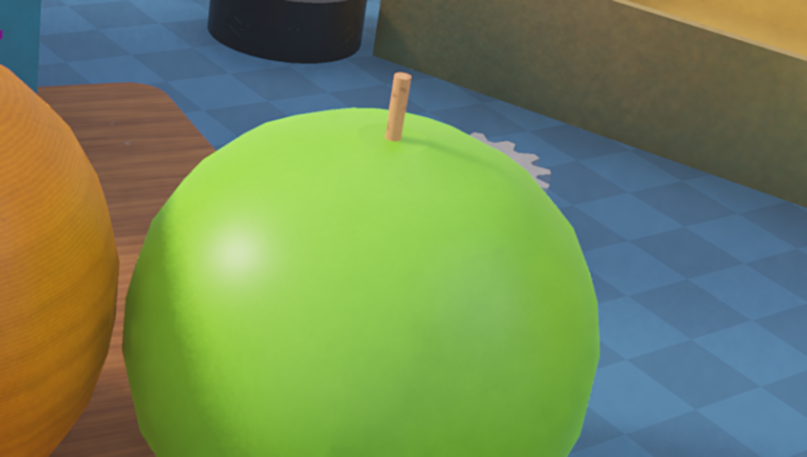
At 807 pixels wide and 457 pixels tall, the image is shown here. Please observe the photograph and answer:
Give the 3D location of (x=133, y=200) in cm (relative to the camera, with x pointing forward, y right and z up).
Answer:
(35.5, -6.3, 0.7)

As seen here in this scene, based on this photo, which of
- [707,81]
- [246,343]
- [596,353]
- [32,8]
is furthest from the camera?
[707,81]

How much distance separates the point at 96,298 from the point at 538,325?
6.5 cm

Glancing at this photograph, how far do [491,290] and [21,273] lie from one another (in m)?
0.065

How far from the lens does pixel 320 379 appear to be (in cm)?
21.0

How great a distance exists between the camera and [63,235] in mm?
218

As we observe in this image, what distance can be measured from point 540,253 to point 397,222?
2.3 centimetres

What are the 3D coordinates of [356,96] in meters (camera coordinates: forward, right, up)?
(0.434, -0.013, 0.037)

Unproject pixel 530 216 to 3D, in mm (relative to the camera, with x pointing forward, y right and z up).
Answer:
(229, 19, 2)

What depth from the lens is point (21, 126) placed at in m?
0.219

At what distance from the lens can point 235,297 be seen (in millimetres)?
215

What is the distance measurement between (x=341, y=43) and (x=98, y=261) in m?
0.237

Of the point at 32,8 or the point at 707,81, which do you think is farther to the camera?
the point at 707,81

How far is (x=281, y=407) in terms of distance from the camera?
0.212 m

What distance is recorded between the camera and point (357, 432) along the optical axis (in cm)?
21.2

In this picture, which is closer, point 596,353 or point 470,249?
point 470,249

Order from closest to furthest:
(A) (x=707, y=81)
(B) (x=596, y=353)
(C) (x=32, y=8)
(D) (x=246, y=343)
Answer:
(D) (x=246, y=343), (B) (x=596, y=353), (C) (x=32, y=8), (A) (x=707, y=81)

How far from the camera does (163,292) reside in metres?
0.224

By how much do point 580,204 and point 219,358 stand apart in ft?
0.630

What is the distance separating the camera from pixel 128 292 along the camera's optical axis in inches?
9.34

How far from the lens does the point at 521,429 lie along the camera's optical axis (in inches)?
8.68

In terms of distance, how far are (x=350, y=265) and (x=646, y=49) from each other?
22.6cm

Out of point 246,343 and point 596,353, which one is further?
point 596,353
